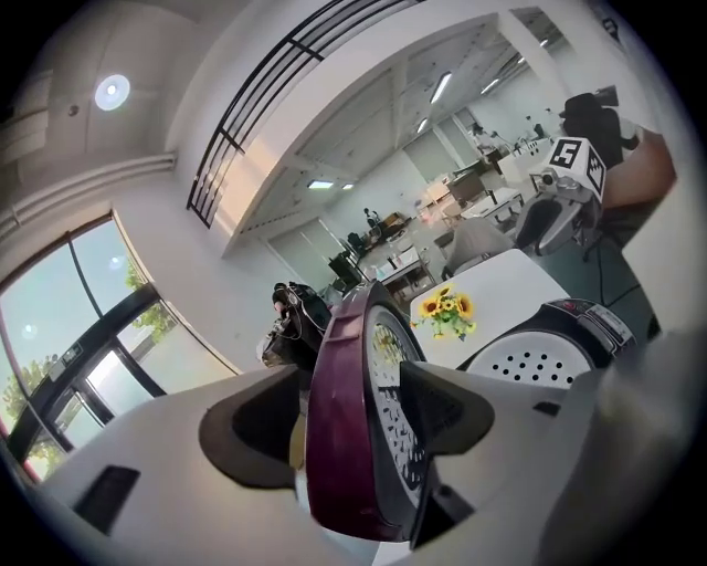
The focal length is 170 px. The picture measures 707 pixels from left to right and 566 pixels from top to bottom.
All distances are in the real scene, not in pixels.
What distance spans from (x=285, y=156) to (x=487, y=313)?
7.510ft

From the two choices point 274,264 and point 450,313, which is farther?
point 274,264

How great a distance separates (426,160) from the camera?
14.585 feet

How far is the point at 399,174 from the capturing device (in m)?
4.611

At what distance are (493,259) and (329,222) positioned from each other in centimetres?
567.8

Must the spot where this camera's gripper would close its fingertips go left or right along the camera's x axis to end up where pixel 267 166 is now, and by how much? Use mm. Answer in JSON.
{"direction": "left", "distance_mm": 959}

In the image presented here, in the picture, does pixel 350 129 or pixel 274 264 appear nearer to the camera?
pixel 350 129

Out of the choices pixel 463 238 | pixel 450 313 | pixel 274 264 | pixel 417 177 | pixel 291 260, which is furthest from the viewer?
pixel 417 177

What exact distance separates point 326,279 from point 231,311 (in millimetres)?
2761

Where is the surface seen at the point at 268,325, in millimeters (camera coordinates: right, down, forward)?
(-1402, 732, 2719)

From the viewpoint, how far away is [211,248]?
2437 mm

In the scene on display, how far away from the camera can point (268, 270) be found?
3288 millimetres

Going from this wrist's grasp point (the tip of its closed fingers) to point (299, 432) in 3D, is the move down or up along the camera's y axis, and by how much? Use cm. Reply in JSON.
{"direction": "down", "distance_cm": 137.0}

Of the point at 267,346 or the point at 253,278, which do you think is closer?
the point at 267,346

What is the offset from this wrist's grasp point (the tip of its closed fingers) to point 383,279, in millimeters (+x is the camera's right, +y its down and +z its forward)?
(441, -115, 1999)

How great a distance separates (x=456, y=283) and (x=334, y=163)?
3901 mm

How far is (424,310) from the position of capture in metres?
0.557

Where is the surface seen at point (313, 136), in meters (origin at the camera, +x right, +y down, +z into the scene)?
(-0.517, -2.140, 1.922)

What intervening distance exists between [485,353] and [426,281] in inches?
83.59

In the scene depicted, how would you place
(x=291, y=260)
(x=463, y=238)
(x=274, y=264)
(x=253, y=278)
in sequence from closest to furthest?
(x=463, y=238) < (x=253, y=278) < (x=274, y=264) < (x=291, y=260)

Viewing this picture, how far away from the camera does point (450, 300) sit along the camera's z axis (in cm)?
50.5

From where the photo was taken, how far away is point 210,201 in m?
2.190

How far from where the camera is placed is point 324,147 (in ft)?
7.978

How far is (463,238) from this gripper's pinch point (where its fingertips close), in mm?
1302

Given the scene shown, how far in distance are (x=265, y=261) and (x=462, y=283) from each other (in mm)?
3521

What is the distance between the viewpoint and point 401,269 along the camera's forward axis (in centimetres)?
196.5

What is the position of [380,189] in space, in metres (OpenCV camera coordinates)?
(1.027, -3.069, 4.939)
